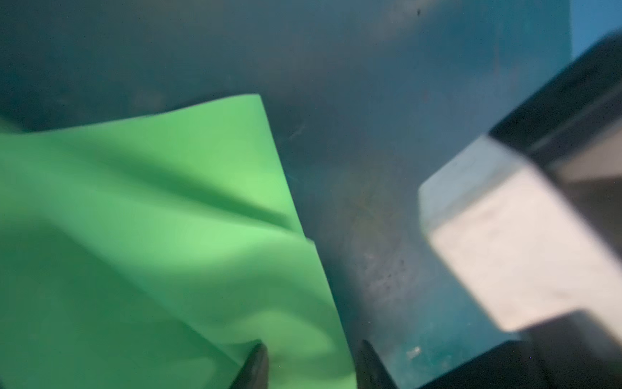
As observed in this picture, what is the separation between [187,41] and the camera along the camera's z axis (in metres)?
0.088

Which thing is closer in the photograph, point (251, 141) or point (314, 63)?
point (251, 141)

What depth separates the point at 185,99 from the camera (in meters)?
0.087

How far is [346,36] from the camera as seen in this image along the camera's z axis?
130 mm

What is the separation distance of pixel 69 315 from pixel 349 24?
0.524 feet

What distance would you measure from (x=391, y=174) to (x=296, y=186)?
6.7cm

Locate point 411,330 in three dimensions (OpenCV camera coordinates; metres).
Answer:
(0.066, 0.083, 0.154)

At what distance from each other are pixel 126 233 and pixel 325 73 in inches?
4.09

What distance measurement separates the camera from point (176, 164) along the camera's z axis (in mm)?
82

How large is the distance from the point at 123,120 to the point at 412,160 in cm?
15.0

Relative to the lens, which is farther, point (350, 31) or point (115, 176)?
point (350, 31)

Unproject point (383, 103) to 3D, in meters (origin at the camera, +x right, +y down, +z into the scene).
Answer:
(0.043, -0.050, 0.145)

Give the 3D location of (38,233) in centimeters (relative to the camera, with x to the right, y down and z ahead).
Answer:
(-7.3, 1.0, 6.4)

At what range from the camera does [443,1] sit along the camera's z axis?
0.616ft

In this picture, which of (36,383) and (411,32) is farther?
(411,32)

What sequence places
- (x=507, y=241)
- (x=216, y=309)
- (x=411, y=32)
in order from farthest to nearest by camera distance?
1. (x=411, y=32)
2. (x=216, y=309)
3. (x=507, y=241)

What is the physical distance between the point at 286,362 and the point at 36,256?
9.0 centimetres

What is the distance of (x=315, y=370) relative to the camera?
0.109m

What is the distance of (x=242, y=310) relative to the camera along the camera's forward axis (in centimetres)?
9.1

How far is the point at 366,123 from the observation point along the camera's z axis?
136 millimetres

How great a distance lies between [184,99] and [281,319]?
0.087 m

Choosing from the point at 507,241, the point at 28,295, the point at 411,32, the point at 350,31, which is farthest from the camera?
the point at 411,32

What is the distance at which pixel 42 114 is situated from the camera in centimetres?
6.7
